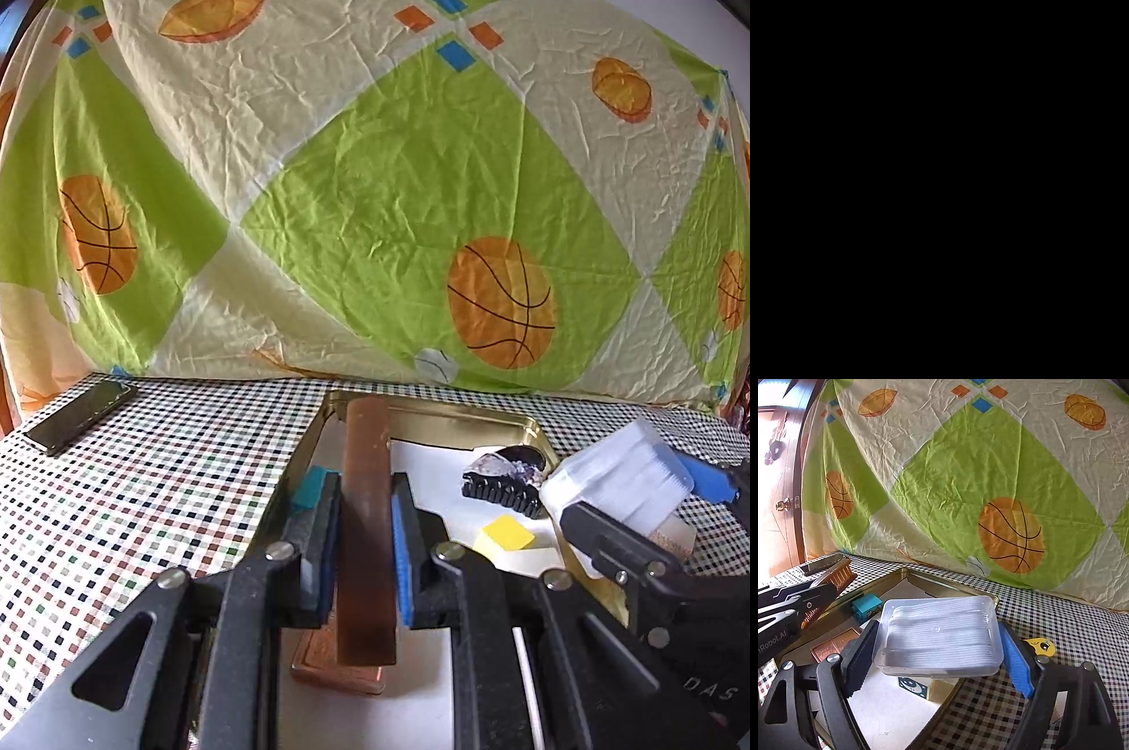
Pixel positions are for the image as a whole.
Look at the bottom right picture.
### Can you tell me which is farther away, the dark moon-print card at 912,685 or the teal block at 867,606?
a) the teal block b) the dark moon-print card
a

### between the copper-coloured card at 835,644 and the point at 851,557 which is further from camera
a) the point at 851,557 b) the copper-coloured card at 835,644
a

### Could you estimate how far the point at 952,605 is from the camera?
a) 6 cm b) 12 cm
b

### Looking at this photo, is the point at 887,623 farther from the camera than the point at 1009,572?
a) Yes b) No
b

